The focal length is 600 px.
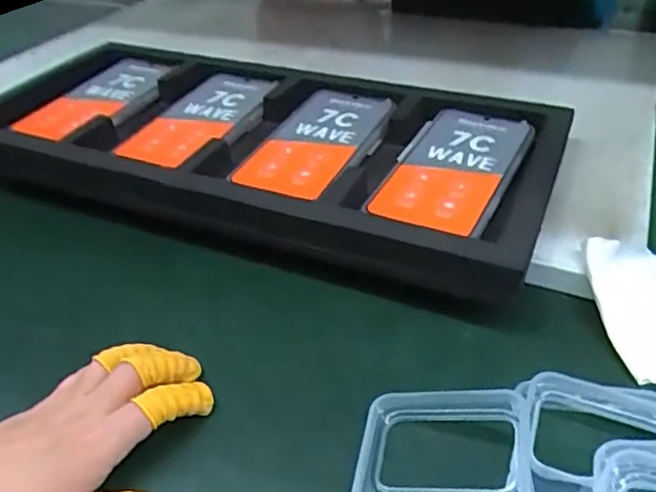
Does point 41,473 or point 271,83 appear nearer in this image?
point 41,473

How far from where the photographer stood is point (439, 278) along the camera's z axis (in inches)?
14.59

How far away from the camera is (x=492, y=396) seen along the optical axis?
0.996 ft

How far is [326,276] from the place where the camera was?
16.00 inches

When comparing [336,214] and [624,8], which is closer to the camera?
[336,214]

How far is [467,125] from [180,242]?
24.4 cm

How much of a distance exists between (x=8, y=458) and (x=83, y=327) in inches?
10.51

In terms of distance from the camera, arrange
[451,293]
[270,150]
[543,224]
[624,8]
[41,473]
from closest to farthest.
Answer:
[41,473]
[451,293]
[543,224]
[270,150]
[624,8]

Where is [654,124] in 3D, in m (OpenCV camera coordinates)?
(0.287, -0.107, 0.542)

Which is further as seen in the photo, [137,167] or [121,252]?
[121,252]

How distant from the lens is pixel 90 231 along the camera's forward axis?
0.49 metres

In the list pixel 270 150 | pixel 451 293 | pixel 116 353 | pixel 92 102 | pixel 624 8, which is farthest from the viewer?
pixel 624 8

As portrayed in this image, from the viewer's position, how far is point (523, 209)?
38.8 centimetres

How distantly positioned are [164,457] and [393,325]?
15.6 centimetres

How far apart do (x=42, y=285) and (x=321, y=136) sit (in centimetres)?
27.7

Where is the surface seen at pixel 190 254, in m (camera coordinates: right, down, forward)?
(-0.105, 0.007, 0.455)

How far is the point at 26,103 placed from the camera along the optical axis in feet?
1.90

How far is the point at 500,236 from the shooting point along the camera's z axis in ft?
1.21

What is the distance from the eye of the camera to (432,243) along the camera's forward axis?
36.2 centimetres

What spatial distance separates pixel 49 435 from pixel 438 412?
19.5cm

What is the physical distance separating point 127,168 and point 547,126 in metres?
0.32

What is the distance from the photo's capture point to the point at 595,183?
45.0 centimetres

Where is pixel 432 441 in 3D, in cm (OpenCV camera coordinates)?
(5.4, 10.1, 31.5)
